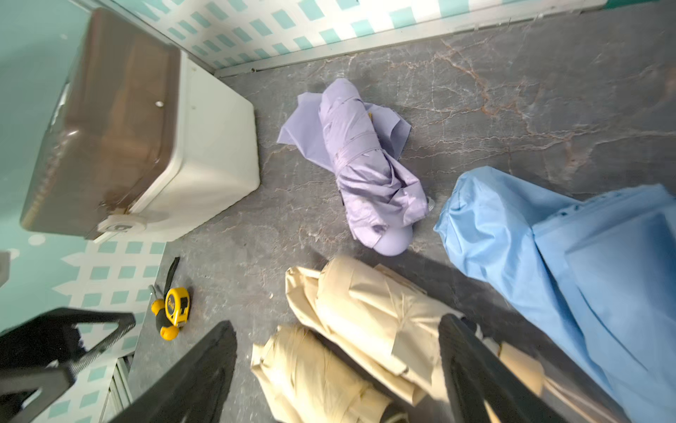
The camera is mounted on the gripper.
**In this photo, does the point at (402,222) lie less than 15 inches from the point the shot was taken from? Yes or no?**
Yes.

**Tell me how far into the scene the point at (510,236) sits, measured from the camera.**
6.5 inches.

**Estimate the camera's range to the point at (210,91).**
13.9 inches.

**What is the distance between the camera and the point at (213,393)?**
3.4 inches.

**How far is the point at (525,246) from where the picture was taken?**
6.4 inches.

**Measure how far the point at (411,248) and the point at (525,246) are from each other.**
3.7 inches.

**What's the depth to the point at (411,248)?**
9.4 inches.

**Can you tell if the point at (359,46) is more than 8.2 inches away from the camera? Yes or no?**
Yes.

